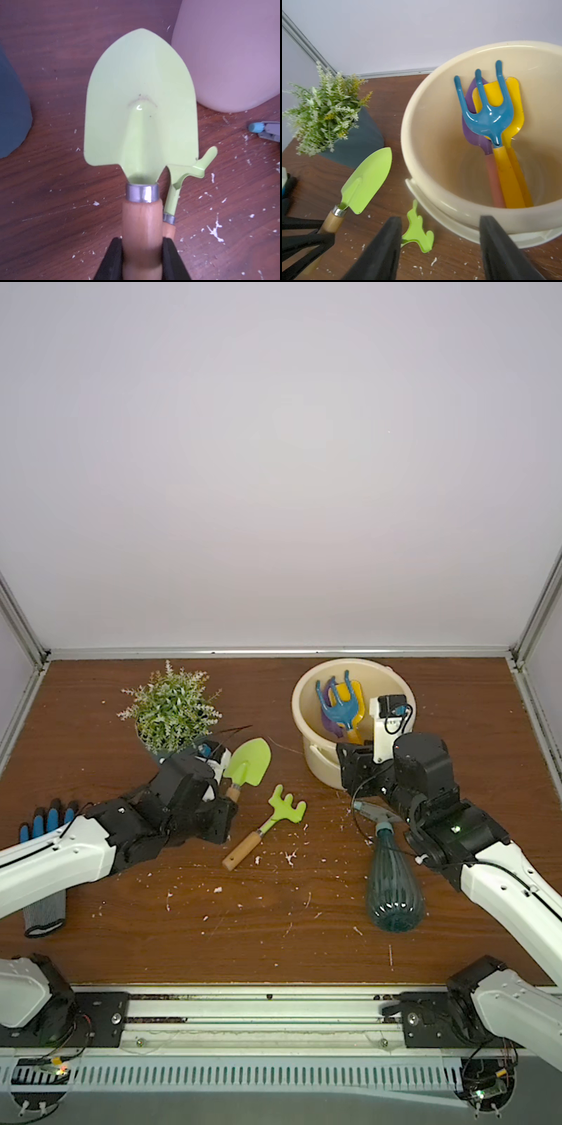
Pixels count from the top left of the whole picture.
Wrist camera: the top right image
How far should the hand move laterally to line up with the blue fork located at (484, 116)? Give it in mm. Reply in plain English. Centering the tool tip on the blue fork located at (484, 116) calls for a sideways translation of 66 mm right.
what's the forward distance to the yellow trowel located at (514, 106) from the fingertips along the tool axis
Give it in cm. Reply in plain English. The forward distance from the fingertips along the gripper's axis to the yellow trowel located at (514, 106) is 15.9 cm.
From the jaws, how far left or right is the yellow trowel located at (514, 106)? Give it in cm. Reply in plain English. The left/right gap between the gripper fingers and the yellow trowel located at (514, 106) measures 10.9 cm right.
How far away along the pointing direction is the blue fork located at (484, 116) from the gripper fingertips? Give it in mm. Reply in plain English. In the gripper's forward direction, the gap from the tips to the blue fork located at (484, 116) measures 142 mm.
